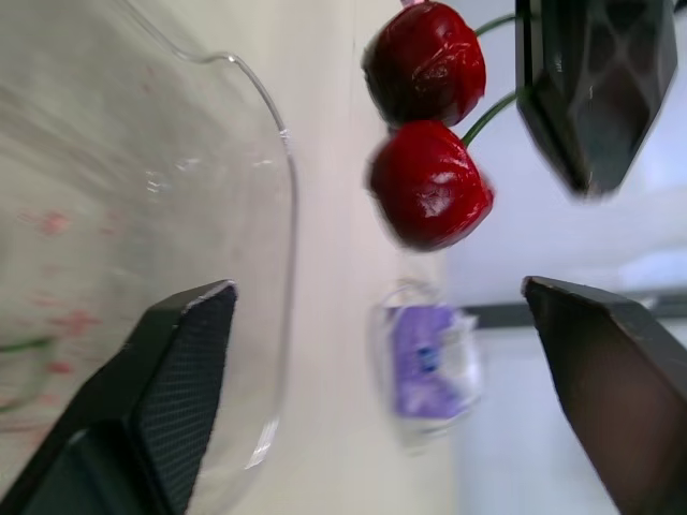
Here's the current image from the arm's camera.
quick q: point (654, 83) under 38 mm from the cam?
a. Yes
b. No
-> b. No
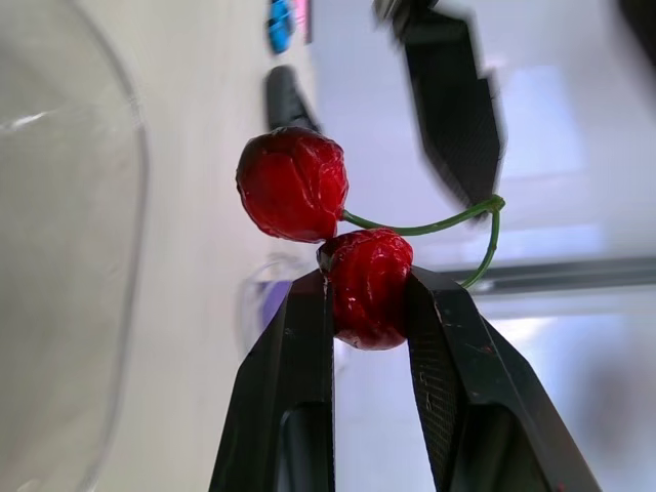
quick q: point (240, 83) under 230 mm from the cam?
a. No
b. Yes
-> a. No
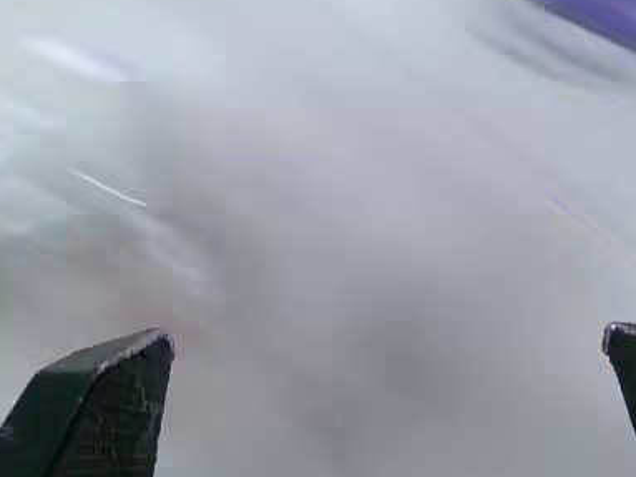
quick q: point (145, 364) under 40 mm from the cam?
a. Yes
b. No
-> b. No
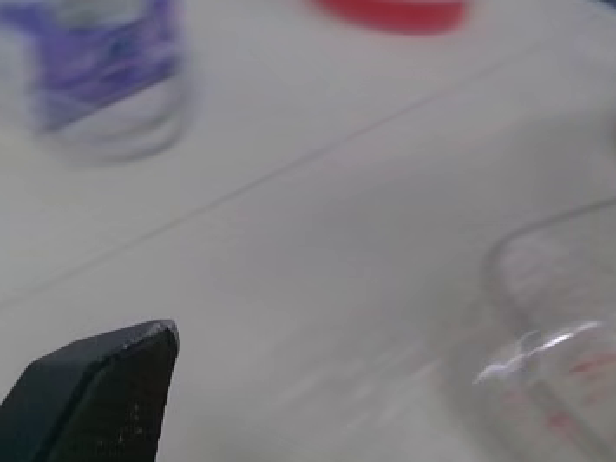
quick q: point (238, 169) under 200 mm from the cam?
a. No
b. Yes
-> a. No
